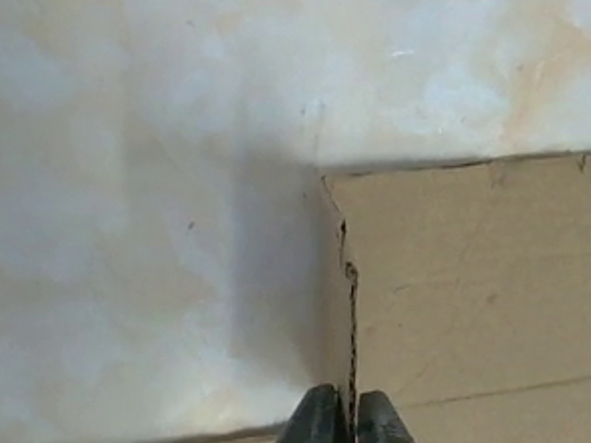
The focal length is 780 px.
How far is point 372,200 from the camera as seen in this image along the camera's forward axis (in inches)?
7.02

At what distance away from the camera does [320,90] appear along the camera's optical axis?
171 mm

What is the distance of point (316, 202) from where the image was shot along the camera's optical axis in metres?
0.175

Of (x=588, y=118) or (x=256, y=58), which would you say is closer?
(x=256, y=58)

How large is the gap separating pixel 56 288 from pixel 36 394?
24mm

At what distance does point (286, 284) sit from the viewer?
177mm

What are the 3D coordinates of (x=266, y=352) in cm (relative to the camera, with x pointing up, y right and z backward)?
(-3.0, -0.7, -17.8)

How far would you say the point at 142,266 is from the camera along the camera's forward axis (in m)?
0.168

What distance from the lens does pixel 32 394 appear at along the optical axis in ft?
0.549

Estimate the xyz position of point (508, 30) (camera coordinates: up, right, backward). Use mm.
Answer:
(43, 48, -180)

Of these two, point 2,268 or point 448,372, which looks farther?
point 448,372

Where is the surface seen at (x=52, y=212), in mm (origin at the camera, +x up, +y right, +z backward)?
(1, -49, -162)

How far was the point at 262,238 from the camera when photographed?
0.570 feet

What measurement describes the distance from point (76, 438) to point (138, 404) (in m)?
0.015

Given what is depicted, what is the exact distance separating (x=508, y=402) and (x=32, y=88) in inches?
5.27

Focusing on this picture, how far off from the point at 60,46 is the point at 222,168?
3.9 centimetres

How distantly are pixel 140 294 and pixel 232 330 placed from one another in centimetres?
2.2

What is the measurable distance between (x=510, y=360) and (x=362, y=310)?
0.044 metres

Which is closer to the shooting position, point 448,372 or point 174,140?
point 174,140

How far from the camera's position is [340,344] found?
18.1cm

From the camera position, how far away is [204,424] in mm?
178
